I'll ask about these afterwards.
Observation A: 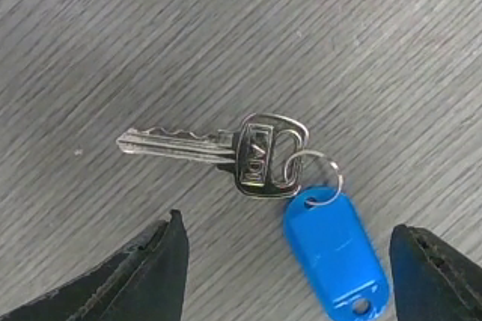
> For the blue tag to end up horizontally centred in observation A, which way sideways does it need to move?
left
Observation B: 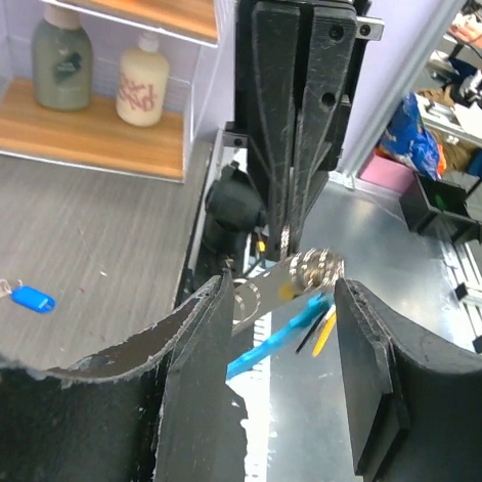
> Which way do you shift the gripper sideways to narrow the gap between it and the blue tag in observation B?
left
